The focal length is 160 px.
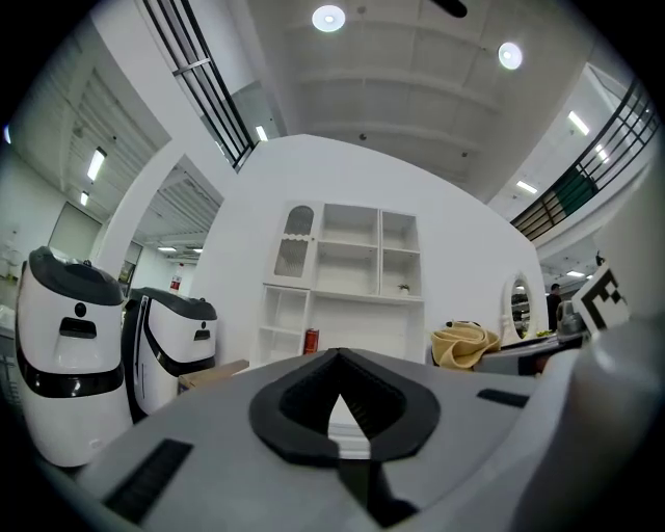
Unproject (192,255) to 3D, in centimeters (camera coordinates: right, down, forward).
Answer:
(-369.3, -34.6, 322.0)

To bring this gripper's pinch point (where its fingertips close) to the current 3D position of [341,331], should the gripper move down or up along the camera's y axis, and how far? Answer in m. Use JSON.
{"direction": "down", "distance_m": 0.394}

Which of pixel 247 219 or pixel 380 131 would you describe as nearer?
pixel 247 219

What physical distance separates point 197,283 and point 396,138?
413.1 centimetres

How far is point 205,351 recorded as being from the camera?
32.87 inches

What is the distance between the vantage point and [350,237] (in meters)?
1.243

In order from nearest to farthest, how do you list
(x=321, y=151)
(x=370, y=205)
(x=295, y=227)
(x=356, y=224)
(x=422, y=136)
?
1. (x=295, y=227)
2. (x=356, y=224)
3. (x=370, y=205)
4. (x=321, y=151)
5. (x=422, y=136)

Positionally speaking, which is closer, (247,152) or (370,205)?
(370,205)

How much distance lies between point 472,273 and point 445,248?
1.101ft

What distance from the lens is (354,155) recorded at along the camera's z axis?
1698 mm

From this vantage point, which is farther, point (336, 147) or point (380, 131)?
point (380, 131)

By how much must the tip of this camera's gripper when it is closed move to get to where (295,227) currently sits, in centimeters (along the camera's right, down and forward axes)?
(-27.7, -33.2, 90.7)

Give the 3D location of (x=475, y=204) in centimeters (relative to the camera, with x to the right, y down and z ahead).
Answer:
(160.4, -74.0, 137.1)

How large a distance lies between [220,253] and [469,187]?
15.956ft

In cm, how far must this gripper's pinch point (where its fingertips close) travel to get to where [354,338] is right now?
103.2

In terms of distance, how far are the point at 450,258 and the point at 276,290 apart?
1407 mm

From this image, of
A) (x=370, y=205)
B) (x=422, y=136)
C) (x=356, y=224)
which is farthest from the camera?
(x=422, y=136)

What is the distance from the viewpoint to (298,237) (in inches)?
38.65

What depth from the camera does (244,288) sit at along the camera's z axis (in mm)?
1225

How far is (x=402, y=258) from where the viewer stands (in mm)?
1058

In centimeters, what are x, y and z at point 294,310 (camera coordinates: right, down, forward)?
(-30.3, 30.8, 111.3)

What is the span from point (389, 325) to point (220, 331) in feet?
4.495

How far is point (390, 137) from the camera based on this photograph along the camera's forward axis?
2607mm

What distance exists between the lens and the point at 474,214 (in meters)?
1.325

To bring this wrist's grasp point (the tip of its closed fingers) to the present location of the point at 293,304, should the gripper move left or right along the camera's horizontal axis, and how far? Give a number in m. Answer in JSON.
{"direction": "left", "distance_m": 0.321}

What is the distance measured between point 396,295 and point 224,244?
1.623 m

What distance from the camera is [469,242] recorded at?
1222mm
